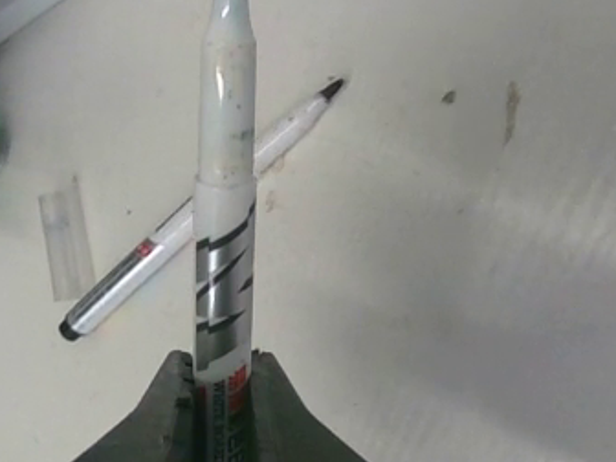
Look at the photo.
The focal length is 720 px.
- the spot at pixel (x=6, y=444) camera depth: 27.9 centimeters
- true distance the spot at pixel (x=450, y=341) to the spot at pixel (x=206, y=140): 11.1 centimeters
- lens-to-spot at pixel (x=316, y=48) distance: 21.2 centimeters
- distance from camera to the spot at pixel (x=450, y=341): 19.4 centimeters
- the spot at pixel (x=206, y=140) depth estimate: 10.6 centimeters
- camera depth of the spot at pixel (x=65, y=77): 25.9 centimeters
- camera-to-spot at pixel (x=455, y=396) distance: 19.3 centimeters
- the spot at pixel (x=92, y=105) depth from viewpoint: 25.3 centimeters
